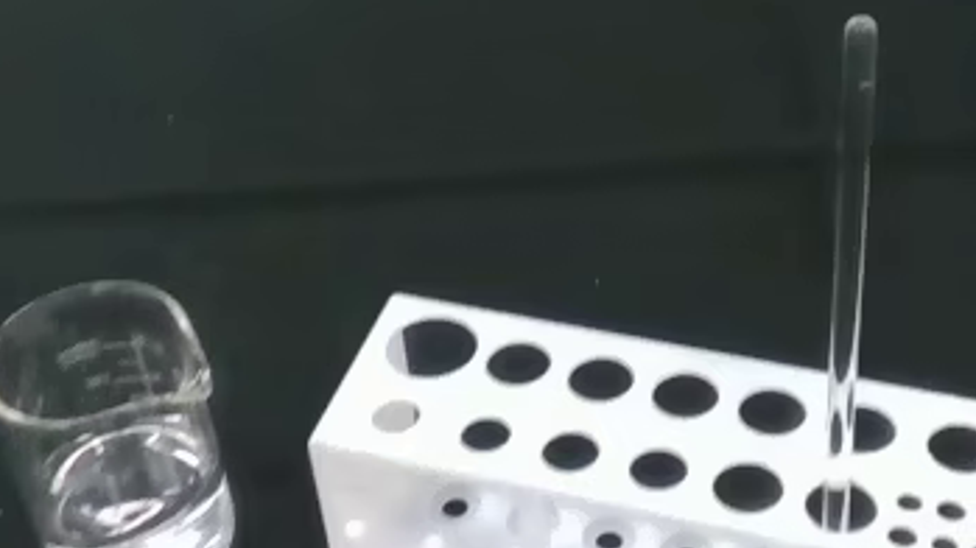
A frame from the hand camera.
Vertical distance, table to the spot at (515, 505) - 7.6cm
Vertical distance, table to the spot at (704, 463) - 8.8cm
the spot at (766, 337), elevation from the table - 0.0cm
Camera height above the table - 48.8cm
